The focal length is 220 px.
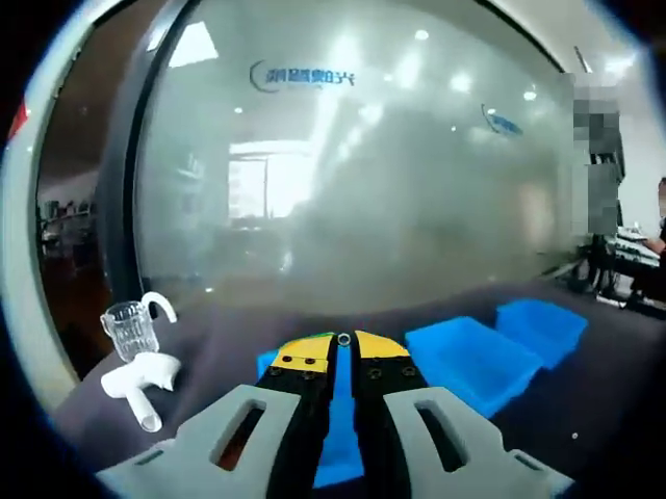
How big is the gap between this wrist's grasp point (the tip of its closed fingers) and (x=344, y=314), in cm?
36.0

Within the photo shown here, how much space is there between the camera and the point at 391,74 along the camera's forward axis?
1.390ft

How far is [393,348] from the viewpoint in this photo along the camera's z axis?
0.09 metres

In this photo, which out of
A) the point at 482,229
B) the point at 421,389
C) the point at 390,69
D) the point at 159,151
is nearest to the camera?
the point at 421,389

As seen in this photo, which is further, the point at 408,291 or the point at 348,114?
the point at 408,291

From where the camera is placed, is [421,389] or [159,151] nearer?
[421,389]

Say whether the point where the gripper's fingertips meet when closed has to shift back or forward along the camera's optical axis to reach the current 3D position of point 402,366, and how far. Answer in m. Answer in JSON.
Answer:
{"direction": "back", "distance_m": 0.051}

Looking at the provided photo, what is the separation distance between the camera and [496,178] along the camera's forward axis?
1.683ft

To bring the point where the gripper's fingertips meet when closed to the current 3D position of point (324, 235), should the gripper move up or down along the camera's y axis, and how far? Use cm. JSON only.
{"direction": "up", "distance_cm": 6.2}

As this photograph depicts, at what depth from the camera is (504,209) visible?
530 millimetres

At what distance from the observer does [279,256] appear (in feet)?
1.43

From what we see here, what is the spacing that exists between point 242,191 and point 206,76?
332 millimetres

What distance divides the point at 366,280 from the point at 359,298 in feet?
0.15

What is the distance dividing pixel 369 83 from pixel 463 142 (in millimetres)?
286

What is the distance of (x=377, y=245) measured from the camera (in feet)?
1.53

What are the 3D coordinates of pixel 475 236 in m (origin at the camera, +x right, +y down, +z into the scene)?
(0.365, -0.012, 0.515)

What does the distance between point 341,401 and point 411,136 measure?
1.698 ft

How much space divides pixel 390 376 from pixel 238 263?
42.1cm

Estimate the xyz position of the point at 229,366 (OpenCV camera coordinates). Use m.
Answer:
(-0.161, 0.183, 0.256)

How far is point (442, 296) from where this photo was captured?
51.6 centimetres

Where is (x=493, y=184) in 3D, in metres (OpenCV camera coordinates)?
(0.447, -0.164, 0.512)

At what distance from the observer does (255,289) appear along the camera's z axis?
1.426 ft

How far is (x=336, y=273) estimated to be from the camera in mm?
460

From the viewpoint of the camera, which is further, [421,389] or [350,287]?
[350,287]

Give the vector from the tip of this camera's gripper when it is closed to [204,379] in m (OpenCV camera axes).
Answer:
(-0.181, 0.138, 0.090)

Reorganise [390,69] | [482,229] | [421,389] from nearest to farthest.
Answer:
[421,389]
[390,69]
[482,229]

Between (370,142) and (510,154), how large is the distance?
0.50m
